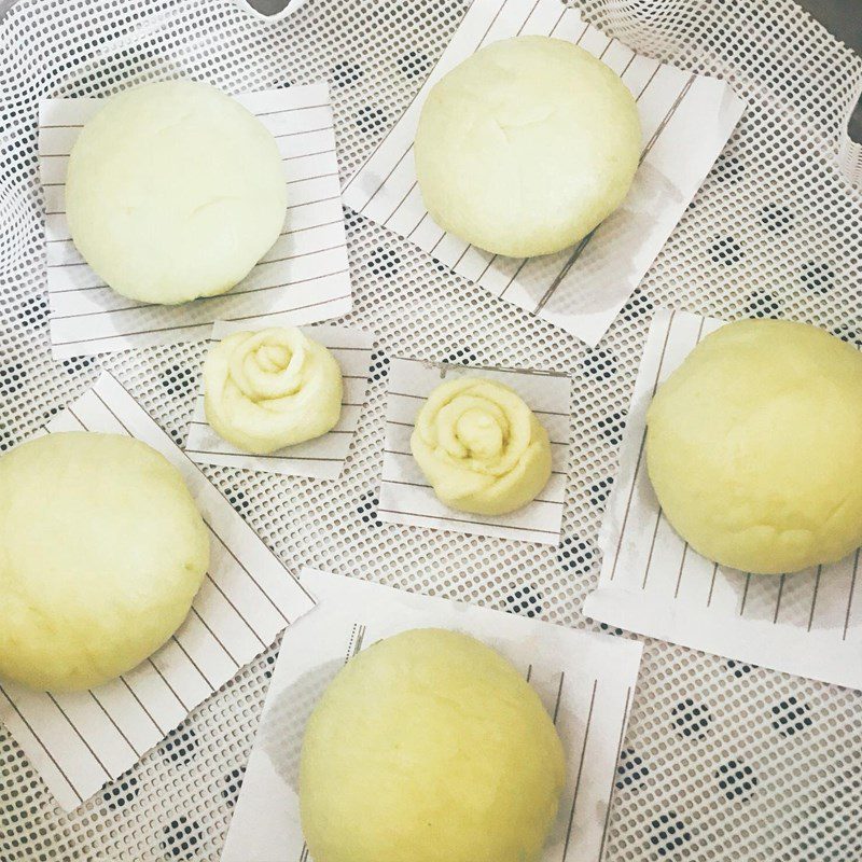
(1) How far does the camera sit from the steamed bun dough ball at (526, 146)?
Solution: About 14.8 inches
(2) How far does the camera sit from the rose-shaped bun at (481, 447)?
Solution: About 14.3 inches
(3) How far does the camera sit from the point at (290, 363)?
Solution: About 14.6 inches
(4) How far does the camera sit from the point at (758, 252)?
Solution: About 15.6 inches
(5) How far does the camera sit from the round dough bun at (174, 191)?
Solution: About 15.0 inches
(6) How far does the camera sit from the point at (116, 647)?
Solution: About 14.1 inches
